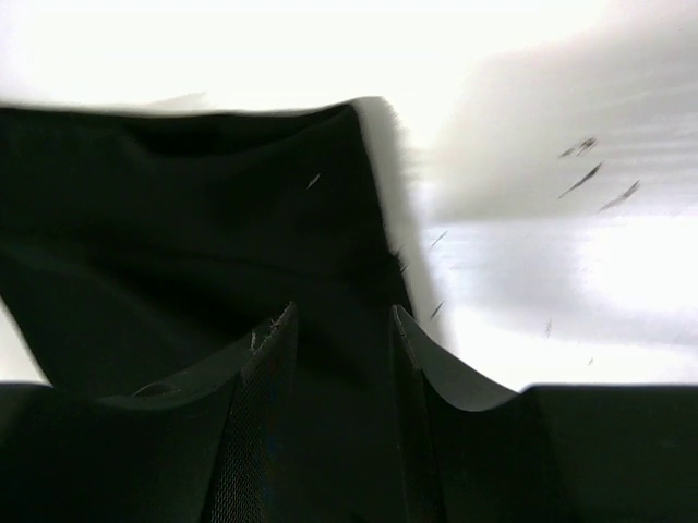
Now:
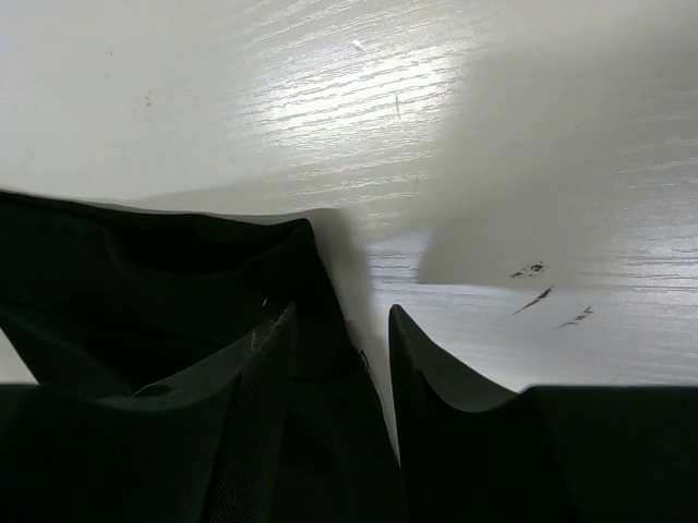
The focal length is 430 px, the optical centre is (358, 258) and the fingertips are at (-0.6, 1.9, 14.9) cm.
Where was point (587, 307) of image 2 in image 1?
[634, 183]
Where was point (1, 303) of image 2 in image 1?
[1, 232]
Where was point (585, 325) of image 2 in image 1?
[630, 204]
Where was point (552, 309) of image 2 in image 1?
[598, 190]
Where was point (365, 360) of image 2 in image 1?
[401, 262]
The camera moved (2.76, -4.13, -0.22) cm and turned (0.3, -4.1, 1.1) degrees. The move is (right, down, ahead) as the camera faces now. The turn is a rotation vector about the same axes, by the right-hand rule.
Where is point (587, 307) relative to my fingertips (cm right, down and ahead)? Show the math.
In image 1: (634, 183)
Lens distortion: small
Corrected for the turn = (634, 183) rotated by (-0.3, 4.1, -1.1) degrees = (678, 176)
Parallax in y = 176 − 307 = -131 px
Pixels from centre = 176 − 258 = -82 px
Depth = (focal length × move down − pixels from centre × move ahead) / parallax = (430 × (-4.13) − (-82) × (-0.22)) / (-131) = (-1775.9 − 18.04) / (-131) = -1793.94 / (-131) = 13.7 cm
Right of the camera = (x − centre x) × depth / focal length = (587 − 358) × 13.7 / 430 = 7.3 cm
Down from the camera = (y − centre y) × depth / focal length = (307 − 258) × 13.7 / 430 = 1.6 cm
Offset = (right, down, depth) − fingertips = (7.3, 1.6, 13.7) − (-0.6, 1.9, 14.9) = (7.9, -0.3, -1.2) cm
Is that point where the fingertips would close? no
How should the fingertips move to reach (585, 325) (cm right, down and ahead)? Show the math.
In image 1: (630, 204)
Lens distortion: small
Corrected for the turn = (630, 204) rotated by (-0.3, 4.1, -1.1) degrees = (674, 198)
Parallax in y = 198 − 325 = -127 px
Pixels from centre = 198 − 258 = -60 px
Depth = (focal length × move down − pixels from centre × move ahead) / parallax = (430 × (-4.13) − (-60) × (-0.22)) / (-127) = (-1775.9 − 13.2) / (-127) = -1789.1 / (-127) = 14.1 cm
Right of the camera = (x − centre x) × depth / focal length = (585 − 358) × 14.1 / 430 = 7.4 cm
Down from the camera = (y − centre y) × depth / focal length = (325 − 258) × 14.1 / 430 = 2.2 cm
Offset = (right, down, depth) − fingertips = (7.4, 2.2, 14.1) − (-0.6, 1.9, 14.9) = (8.0, 0.3, -0.8) cm
Is that point where the fingertips would close? no
